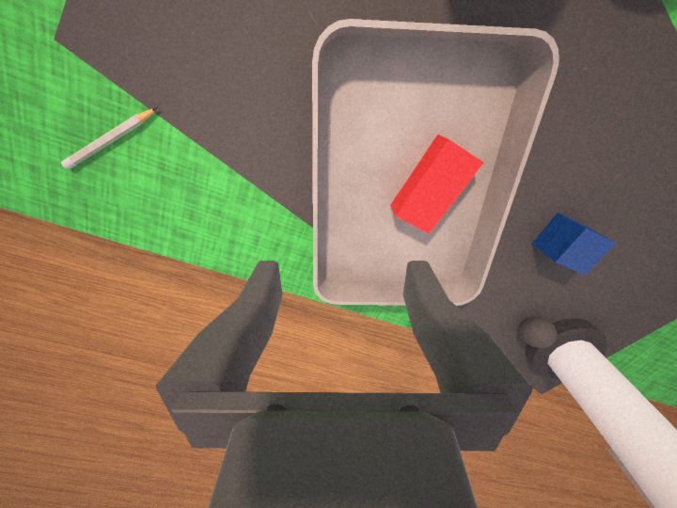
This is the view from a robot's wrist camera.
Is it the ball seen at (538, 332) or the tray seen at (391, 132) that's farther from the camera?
The ball
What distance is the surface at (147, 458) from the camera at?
174.9 centimetres
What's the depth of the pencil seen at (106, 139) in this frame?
24.6 centimetres
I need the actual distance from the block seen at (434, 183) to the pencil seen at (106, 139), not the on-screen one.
27.5 centimetres
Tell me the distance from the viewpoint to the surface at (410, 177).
27.0 centimetres
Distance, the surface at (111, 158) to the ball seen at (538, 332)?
46.7 centimetres
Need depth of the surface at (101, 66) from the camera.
22.7 centimetres
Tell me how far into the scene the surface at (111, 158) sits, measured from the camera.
26.1 centimetres
